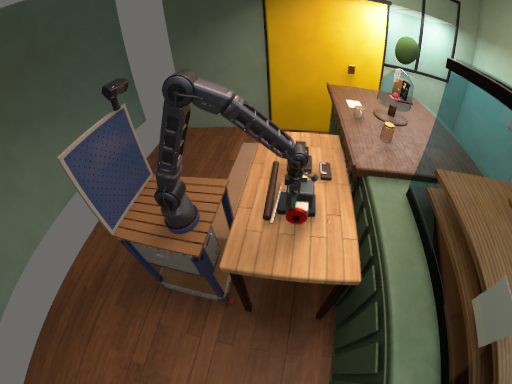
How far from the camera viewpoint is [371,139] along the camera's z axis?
4.445ft

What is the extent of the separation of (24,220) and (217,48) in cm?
378.8

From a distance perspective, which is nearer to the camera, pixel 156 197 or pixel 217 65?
pixel 156 197

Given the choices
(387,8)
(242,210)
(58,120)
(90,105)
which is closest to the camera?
(242,210)

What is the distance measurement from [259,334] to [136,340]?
1030 millimetres

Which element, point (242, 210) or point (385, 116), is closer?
point (242, 210)

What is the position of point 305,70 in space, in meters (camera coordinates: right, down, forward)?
(0.704, -1.728, 2.735)

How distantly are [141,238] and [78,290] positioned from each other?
155.9 cm

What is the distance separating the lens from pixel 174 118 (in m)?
0.705

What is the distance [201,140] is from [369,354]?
11.429 ft

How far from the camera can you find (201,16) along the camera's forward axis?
241.3 cm

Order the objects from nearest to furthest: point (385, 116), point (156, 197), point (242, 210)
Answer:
point (156, 197)
point (242, 210)
point (385, 116)

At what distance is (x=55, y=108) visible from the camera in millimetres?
2138

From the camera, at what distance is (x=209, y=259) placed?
4.058 ft

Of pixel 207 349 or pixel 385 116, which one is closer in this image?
pixel 207 349

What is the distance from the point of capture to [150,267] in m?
1.433

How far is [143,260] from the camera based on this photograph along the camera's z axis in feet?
4.439

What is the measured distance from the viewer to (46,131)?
206.5 cm

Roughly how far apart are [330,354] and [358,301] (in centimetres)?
68.5

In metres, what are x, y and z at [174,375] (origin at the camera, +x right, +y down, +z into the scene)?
(-0.607, 1.368, 1.149)

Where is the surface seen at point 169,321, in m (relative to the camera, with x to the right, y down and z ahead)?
(-0.707, 1.058, 1.478)

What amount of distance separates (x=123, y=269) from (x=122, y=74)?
377.4cm

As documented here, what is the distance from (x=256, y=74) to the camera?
298.6 cm
